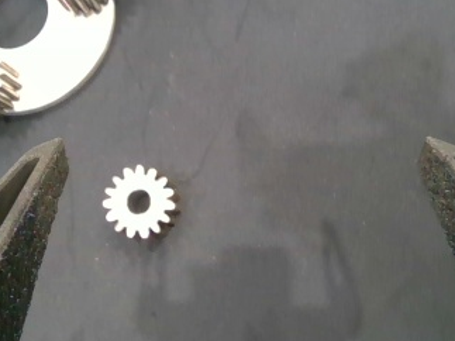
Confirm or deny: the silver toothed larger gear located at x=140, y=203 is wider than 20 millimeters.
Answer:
Yep
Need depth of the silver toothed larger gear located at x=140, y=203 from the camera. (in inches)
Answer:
Its depth is about 10.8 inches.
